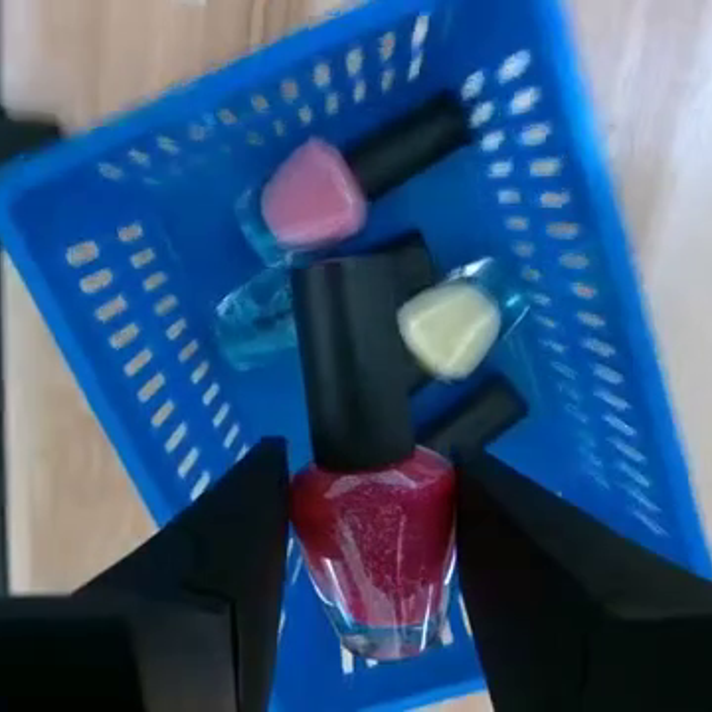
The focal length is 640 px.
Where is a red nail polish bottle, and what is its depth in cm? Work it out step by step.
Pixel: (372, 546)
Edges: (372, 256), (372, 657)
Apparent size = 657 - 256 = 401 px
True size: about 5.8 cm
Distance = focal length * true size / apparent size = 640 * 5.8 / 401 = 9.3 cm
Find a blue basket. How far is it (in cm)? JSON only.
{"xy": [101, 299], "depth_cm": 14.9}
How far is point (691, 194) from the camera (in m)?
0.170
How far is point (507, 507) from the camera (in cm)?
7.9
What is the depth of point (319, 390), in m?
0.089
